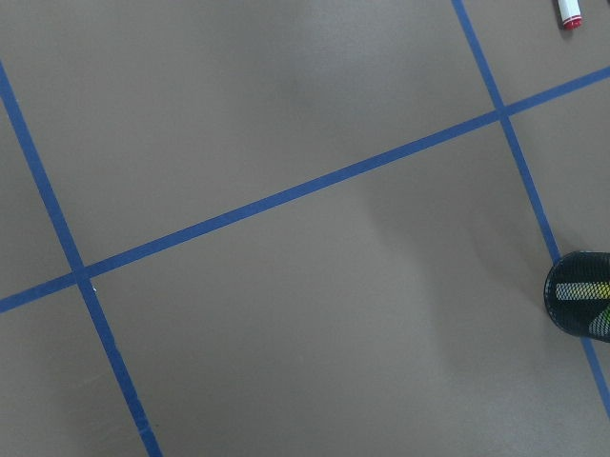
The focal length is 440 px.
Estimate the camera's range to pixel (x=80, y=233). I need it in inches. 14.1 inches
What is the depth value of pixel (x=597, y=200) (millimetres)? 430 millimetres
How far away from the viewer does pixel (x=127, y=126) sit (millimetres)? 366 millimetres
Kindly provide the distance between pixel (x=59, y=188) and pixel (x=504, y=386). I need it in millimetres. 427 millimetres
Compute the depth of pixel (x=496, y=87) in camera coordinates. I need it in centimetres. 41.8 centimetres
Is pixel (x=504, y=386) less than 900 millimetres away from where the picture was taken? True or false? True
